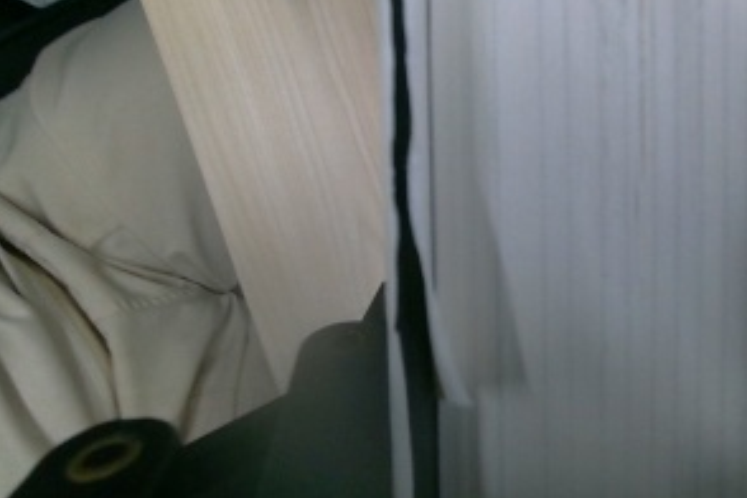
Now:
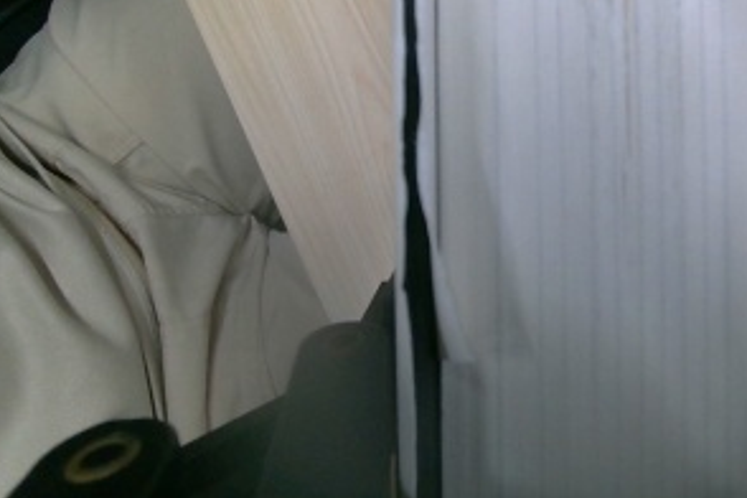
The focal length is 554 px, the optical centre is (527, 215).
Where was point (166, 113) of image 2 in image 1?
[149, 197]
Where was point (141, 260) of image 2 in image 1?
[108, 360]
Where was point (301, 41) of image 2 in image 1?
[300, 177]
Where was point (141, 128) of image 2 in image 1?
[121, 211]
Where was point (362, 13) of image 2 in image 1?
[368, 156]
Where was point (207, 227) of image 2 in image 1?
[184, 317]
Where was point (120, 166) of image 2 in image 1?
[95, 249]
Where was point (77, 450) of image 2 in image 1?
on the gripper
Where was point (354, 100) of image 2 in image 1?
[352, 246]
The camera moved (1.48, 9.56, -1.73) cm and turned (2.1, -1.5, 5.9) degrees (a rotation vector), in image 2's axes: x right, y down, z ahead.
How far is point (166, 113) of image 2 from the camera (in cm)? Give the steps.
Same point in image 1: (149, 197)
Lens distortion: small
Without the rotation = (149, 197) rotated by (-2.1, 1.5, -5.9) degrees = (171, 255)
Parallax in y = 255 - 113 = 142 px
Pixels from centre = 255 - 215 = 40 px
Depth = (focal length × move down - pixels from centre × move ahead) / parallax = (554 × 9.56 - 40 × (-1.73)) / 142 = (5296.24 - (-69.2)) / 142 = 5365.44 / 142 = 37.8 cm
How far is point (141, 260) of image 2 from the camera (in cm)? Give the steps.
Same point in image 1: (108, 360)
Lens distortion: small
Without the rotation = (108, 360) rotated by (-2.1, 1.5, -5.9) degrees = (144, 420)
Parallax in y = 420 - 260 = 160 px
Pixels from centre = 420 - 215 = 205 px
Depth = (focal length × move down - pixels from centre × move ahead) / parallax = (554 × 9.56 - 205 × (-1.73)) / 160 = (5296.24 - (-354.65)) / 160 = 5650.89 / 160 = 35.3 cm
